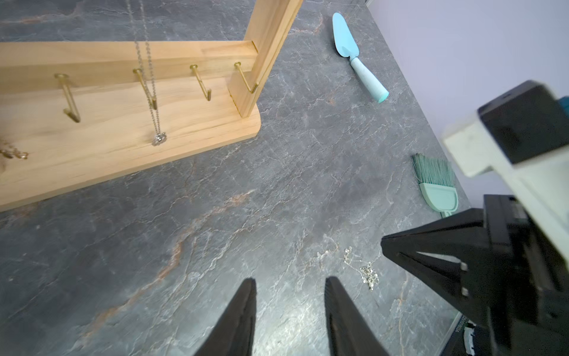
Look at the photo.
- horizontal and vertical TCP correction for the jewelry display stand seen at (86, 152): Left by 0.176 m and up by 0.026 m
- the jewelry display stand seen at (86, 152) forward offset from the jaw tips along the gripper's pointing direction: 0.102 m
